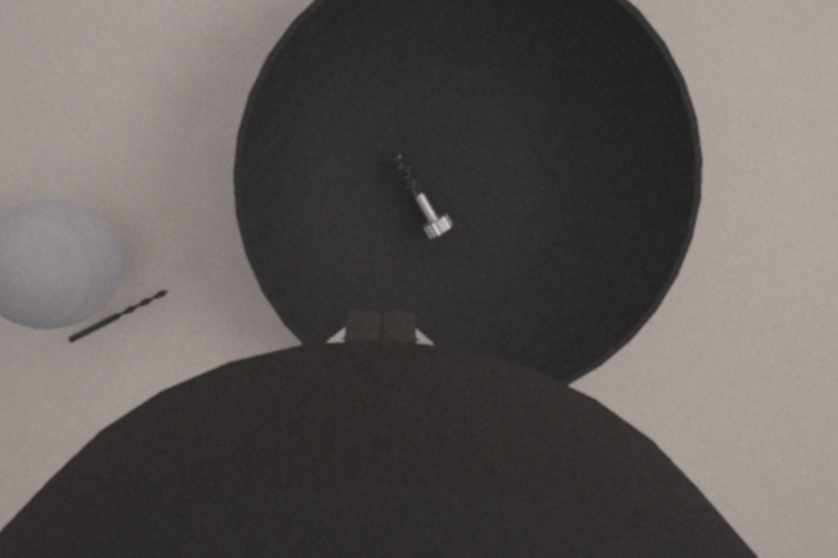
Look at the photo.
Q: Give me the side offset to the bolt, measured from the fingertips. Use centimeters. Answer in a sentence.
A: The lateral shift required before the jaws line up with the bolt is 2cm right.
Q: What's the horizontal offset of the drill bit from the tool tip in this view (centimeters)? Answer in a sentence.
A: Laterally, the drill bit lies away from the gripper tips by 13cm left.
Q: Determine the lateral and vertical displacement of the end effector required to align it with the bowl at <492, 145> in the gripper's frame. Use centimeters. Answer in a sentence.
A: Depth aside, aligning with the bowl needs a move of 5cm right and 5cm up.
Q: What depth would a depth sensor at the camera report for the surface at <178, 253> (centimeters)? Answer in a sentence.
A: From the look of it, the surface at <178, 253> is 29cm from the camera.
